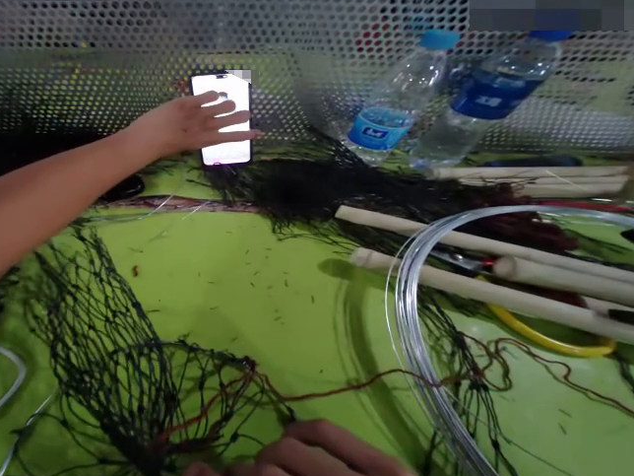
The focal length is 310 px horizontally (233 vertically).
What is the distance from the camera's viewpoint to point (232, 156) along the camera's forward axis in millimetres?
432

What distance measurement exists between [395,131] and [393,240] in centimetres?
18.2

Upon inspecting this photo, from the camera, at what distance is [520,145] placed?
2.095 feet

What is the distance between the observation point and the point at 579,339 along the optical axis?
390 mm

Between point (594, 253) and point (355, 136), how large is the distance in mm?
318

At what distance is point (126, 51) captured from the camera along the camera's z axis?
95.0 centimetres

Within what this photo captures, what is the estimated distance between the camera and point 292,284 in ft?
1.113

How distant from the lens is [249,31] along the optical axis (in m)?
1.004

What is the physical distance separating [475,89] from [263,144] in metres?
0.271

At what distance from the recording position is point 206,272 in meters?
0.319

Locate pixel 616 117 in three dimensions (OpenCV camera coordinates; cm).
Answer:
(50.8, -29.7, 74.1)

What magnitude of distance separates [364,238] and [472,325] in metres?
0.138

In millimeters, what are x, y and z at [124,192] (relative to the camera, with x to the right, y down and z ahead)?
(-257, -81, 369)

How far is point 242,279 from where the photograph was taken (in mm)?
325

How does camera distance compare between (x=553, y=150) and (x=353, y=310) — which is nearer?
(x=353, y=310)

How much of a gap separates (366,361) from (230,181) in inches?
11.96

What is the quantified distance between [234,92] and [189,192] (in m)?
0.178

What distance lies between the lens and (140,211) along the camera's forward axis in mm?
359

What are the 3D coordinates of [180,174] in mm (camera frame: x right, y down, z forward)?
(-189, -119, 405)
